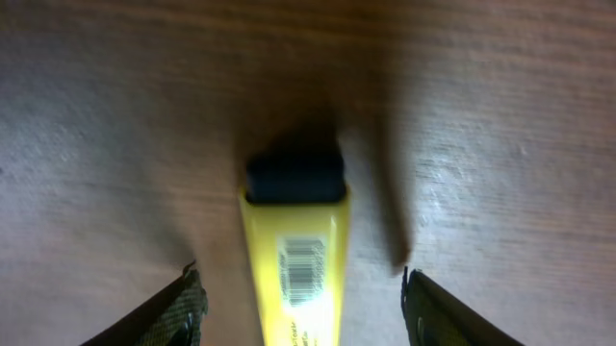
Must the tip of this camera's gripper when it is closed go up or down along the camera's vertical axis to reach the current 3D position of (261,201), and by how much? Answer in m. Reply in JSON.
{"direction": "up", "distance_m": 0.028}

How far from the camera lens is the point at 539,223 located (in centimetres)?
9.0

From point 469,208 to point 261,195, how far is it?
58 millimetres

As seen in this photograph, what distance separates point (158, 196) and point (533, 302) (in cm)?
13.0

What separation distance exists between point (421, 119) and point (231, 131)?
0.147 feet

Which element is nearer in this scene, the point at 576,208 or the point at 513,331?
the point at 576,208

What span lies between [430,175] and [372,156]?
0.017m

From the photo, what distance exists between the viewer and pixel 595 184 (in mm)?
83

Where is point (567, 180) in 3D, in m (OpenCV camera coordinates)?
(0.070, 0.002, 0.082)

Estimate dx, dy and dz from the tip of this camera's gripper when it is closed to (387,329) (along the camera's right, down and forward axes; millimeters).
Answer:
(32, 25, 24)

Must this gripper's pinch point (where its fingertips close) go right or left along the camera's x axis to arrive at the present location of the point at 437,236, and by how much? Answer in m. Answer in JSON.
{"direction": "right", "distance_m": 0.040}

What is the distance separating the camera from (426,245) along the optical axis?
95 millimetres

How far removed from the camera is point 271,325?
0.299ft

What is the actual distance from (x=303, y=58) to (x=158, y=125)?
3.8 cm

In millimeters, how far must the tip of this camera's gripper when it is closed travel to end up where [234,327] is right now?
44

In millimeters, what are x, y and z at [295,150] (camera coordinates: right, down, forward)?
(-3, -5, 77)

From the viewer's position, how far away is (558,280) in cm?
10.4

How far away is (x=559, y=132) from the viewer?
75 millimetres

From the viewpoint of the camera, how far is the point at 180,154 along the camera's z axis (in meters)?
0.078

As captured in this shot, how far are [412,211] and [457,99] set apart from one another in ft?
0.109

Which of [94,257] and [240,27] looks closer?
[240,27]

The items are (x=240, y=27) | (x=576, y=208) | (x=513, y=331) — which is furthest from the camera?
(x=513, y=331)

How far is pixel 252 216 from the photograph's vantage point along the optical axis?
7.3 centimetres

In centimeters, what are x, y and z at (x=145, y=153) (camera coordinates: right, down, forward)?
(-4.0, -0.5, 7.8)

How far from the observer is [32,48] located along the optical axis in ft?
0.212

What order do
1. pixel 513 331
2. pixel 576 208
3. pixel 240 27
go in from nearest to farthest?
pixel 240 27 → pixel 576 208 → pixel 513 331

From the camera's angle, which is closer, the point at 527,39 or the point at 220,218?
the point at 527,39
